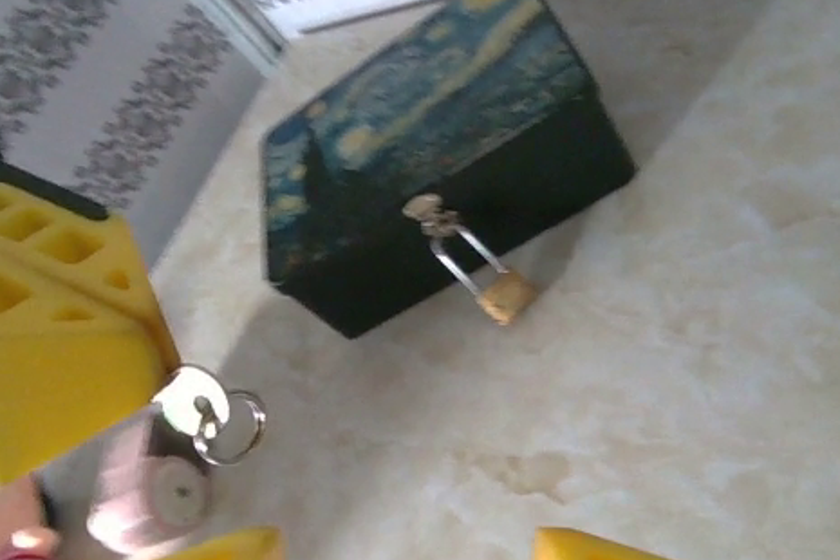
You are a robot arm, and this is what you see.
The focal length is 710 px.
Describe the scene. A dark box with a swirling, painted night-sky design on its lid sits on a pale, marbled surface, with a brass padlock hanging from its front. At the left, a yellow gripper part is near a shiny key on a metal ring, with part of a hand below. Patterned grey wall covering is visible in the upper left.
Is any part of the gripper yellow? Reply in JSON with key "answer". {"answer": "yes"}
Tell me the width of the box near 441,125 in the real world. ~23.6cm
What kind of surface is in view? A pale, marble-patterned surface
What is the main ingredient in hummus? Chickpeas
